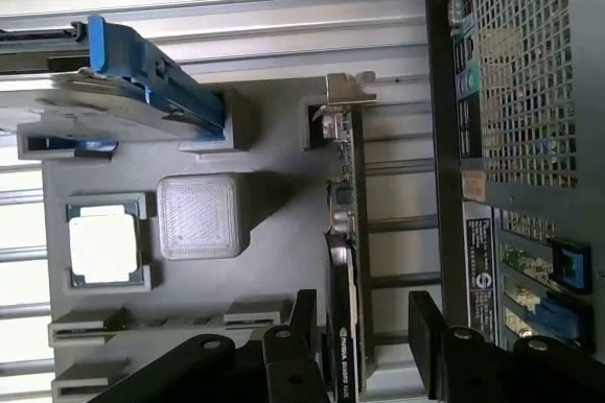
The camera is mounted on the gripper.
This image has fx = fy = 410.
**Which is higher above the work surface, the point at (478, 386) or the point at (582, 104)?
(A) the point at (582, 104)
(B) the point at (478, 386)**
(B) the point at (478, 386)

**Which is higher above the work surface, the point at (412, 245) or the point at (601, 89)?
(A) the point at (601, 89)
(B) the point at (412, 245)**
(A) the point at (601, 89)

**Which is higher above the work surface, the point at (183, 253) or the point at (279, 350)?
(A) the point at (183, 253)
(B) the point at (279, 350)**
(B) the point at (279, 350)

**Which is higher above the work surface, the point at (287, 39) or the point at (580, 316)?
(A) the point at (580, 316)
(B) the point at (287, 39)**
(A) the point at (580, 316)

